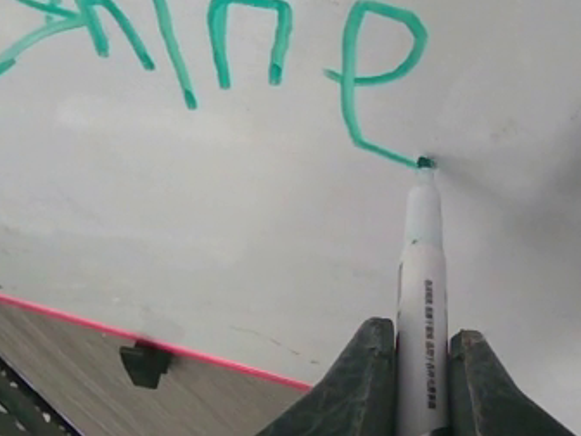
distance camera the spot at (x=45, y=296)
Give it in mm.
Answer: about 402 millimetres
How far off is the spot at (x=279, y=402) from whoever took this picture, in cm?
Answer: about 40.6 centimetres
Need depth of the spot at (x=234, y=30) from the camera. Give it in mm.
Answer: about 178 millimetres
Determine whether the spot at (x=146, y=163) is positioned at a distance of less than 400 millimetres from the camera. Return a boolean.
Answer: true
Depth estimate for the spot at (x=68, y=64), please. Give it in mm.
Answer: about 218 millimetres
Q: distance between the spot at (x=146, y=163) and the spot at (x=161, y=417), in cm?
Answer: about 23.0 centimetres
